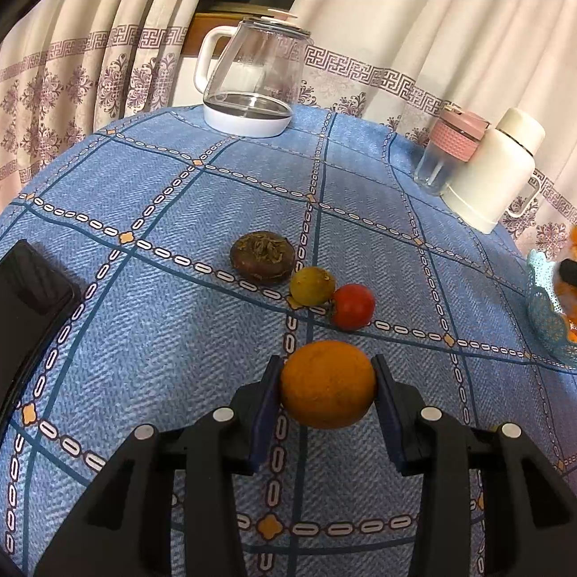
As the camera sees it, on which side, right or left, is the orange located at column 328, row 384 free to be touched without a sideways swipe also catching the white thermos jug located at column 486, row 184?
1) right
2) left
2) left
Towing the yellow-green fruit located at column 311, row 284 and the white thermos jug located at column 486, row 184 away from the lens together, is the yellow-green fruit located at column 311, row 284 the trailing one?
1) yes
2) no
1) yes
On which side should I place a label so it sits over the white thermos jug located at column 486, row 184, right or left?
1) left
2) right
2) right
If the picture were flipped upside down, would the white thermos jug located at column 486, row 184 be below the orange located at column 328, row 384?
1) yes
2) no
1) yes
